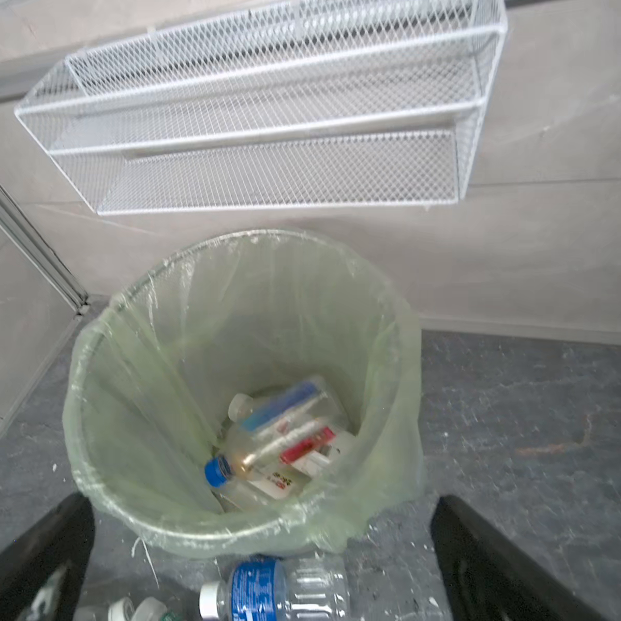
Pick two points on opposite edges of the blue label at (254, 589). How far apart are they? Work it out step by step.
Real size ≈ 4.5 cm
Opposite edges: (231, 589), (273, 590)
Size in the image = √((273 − 231)² + (590 − 589)²) = 42 px
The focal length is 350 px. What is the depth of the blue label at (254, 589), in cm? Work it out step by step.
Distance from the camera = focal length × real size / size in the image = 350 × 4.5 / 42 = 37.5 cm
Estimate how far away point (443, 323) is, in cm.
56.7
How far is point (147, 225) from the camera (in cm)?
62.1
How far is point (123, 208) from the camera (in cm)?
43.5
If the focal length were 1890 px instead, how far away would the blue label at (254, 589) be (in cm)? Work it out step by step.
Distance from the camera = focal length × real size / size in the image = 1890 × 4.5 / 42 = 202.5 cm
